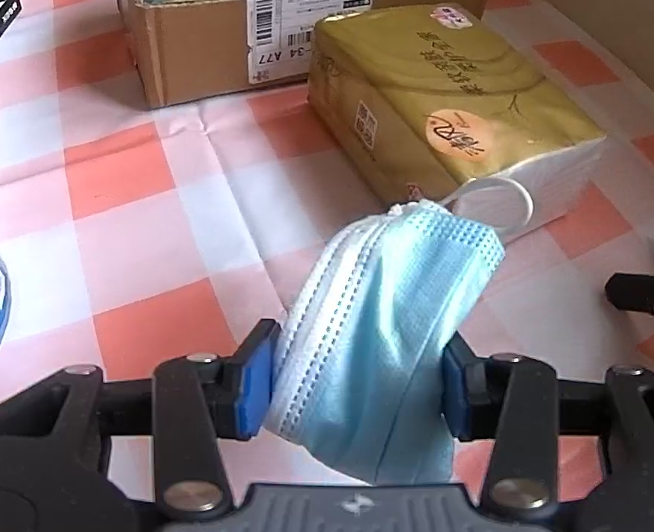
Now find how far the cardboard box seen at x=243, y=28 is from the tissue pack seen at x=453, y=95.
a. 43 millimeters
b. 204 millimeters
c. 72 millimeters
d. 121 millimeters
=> d
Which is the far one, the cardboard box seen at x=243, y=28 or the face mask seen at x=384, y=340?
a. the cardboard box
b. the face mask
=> a
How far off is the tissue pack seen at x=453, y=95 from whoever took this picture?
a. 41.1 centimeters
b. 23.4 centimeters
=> b
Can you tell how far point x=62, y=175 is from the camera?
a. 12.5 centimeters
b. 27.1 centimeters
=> b
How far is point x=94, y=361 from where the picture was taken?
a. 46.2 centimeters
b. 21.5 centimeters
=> b
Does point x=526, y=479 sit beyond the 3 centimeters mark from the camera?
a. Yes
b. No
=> a
